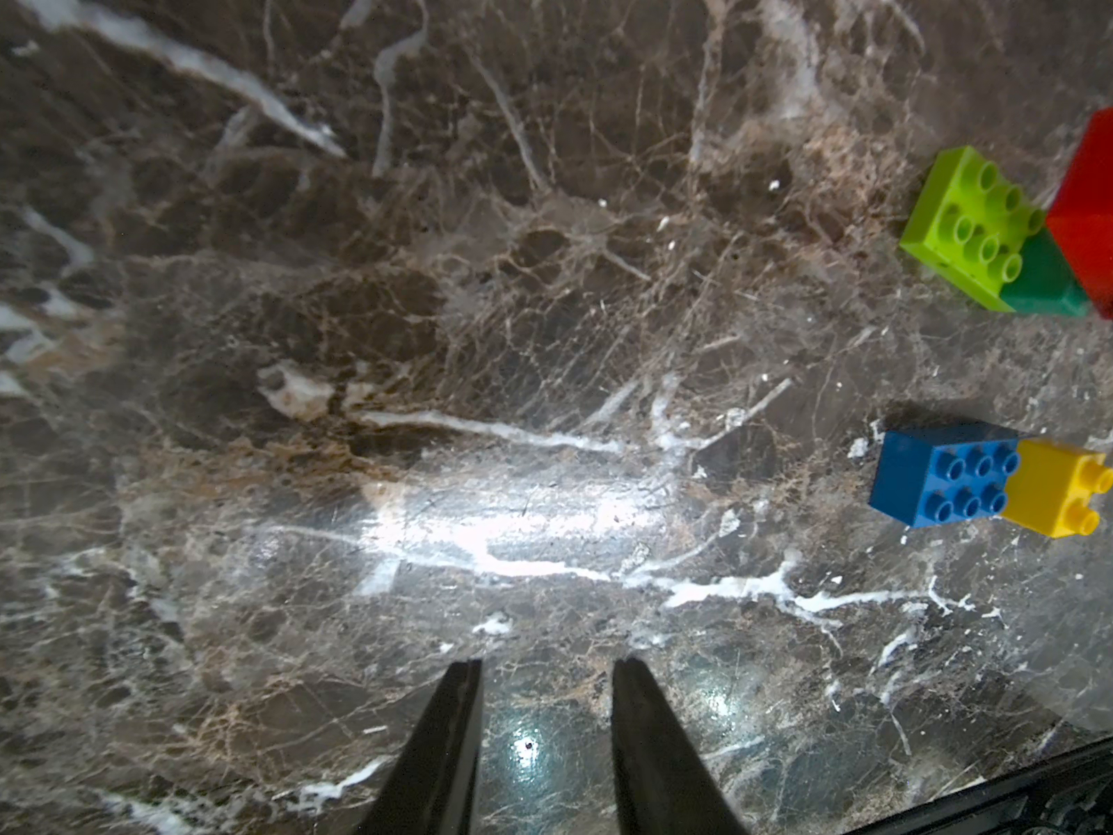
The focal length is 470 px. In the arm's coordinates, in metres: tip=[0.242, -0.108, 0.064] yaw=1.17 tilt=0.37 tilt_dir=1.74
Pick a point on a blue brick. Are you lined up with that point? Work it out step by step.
Blue brick: at (943, 471)
Going straight down, the gripper lands at: (488, 540)
Gap right in the picture ≈ 0.168 m
Gap up in the picture ≈ 0.009 m
Picture right, in the arm's axes = (cos(yaw), sin(yaw)) = (cos(1.17), sin(1.17)) = (0.390, 0.921)
Picture up, in the arm's axes = (-sin(yaw), cos(yaw)) = (-0.921, 0.390)
Move = gap right * picture right + gap up * picture up = 0.168 * (0.390, 0.921) + 0.009 * (-0.921, 0.390) = (0.057, 0.158) m
Target = tip + move = (0.242, -0.108) + (0.057, 0.158) = (0.299, 0.050) m
Distance to move = sqrt(0.057^2 + 0.158^2) = 0.168 m
Lined up (within 0.02 m)? 0.168 >= 0.02, so no
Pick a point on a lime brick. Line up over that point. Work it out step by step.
Lime brick: at (976, 218)
Going straight down, the gripper lands at: (488, 540)
Gap right in the picture ≈ 0.171 m
Gap up in the picture ≈ 0.093 m
Picture right, in the arm's axes = (cos(yaw), sin(yaw)) = (cos(1.17), sin(1.17)) = (0.390, 0.921)
Picture up, in the arm's axes = (-sin(yaw), cos(yaw)) = (-0.921, 0.390)
Move = gap right * picture right + gap up * picture up = 0.171 * (0.390, 0.921) + 0.093 * (-0.921, 0.390) = (-0.019, 0.194) m
Target = tip + move = (0.242, -0.108) + (-0.019, 0.194) = (0.223, 0.086) m
Distance to move = sqrt((-0.019)^2 + 0.194^2) = 0.195 m
Lined up before the move (within 0.02 m)? 0.195 >= 0.02, so no
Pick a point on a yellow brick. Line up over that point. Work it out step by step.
Yellow brick: at (1063, 474)
Going straight down, the gripper lands at: (488, 540)
Gap right in the picture ≈ 0.213 m
Gap up in the picture ≈ 0.008 m
Picture right, in the arm's axes = (cos(yaw), sin(yaw)) = (cos(1.17), sin(1.17)) = (0.390, 0.921)
Picture up, in the arm's axes = (-sin(yaw), cos(yaw)) = (-0.921, 0.390)
Move = gap right * picture right + gap up * picture up = 0.213 * (0.390, 0.921) + 0.008 * (-0.921, 0.390) = (0.076, 0.199) m
Target = tip + move = (0.242, -0.108) + (0.076, 0.199) = (0.318, 0.091) m
Distance to move = sqrt(0.076^2 + 0.199^2) = 0.213 m
Lined up before the move (within 0.02 m)? 0.213 >= 0.02, so no
